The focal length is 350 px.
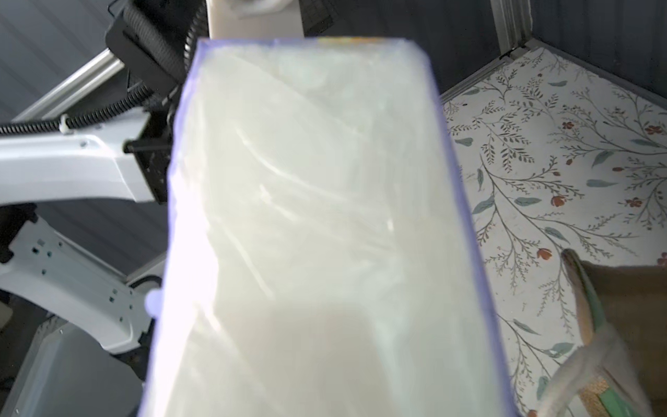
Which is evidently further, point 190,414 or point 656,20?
point 656,20

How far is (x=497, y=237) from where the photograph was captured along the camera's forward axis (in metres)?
0.47

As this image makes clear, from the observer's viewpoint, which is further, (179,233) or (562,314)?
(562,314)

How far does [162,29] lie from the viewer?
0.19 metres

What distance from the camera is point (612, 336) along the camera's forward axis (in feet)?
0.56

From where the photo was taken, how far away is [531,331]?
395 mm

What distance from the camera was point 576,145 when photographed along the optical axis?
1.575 ft

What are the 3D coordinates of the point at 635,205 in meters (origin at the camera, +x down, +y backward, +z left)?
(-0.005, -0.407, -0.344)

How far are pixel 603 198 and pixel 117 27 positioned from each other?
513 millimetres

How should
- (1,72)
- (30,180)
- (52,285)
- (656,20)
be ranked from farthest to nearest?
(1,72), (656,20), (52,285), (30,180)

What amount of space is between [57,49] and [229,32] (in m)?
0.56

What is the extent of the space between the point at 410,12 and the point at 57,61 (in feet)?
1.93

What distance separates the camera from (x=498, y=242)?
464 mm

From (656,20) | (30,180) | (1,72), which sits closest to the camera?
(30,180)

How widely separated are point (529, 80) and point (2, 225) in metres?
0.73

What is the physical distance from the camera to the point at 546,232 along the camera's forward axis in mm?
439

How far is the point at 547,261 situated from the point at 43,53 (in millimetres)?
744

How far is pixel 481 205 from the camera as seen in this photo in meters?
0.50

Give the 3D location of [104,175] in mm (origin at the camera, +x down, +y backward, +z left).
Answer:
(-24, -260, 172)

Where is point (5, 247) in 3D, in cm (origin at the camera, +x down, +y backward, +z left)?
(3.4, -33.4, 31.4)

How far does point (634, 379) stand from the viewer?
0.519 ft

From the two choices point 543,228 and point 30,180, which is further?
point 543,228

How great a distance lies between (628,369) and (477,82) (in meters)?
0.60
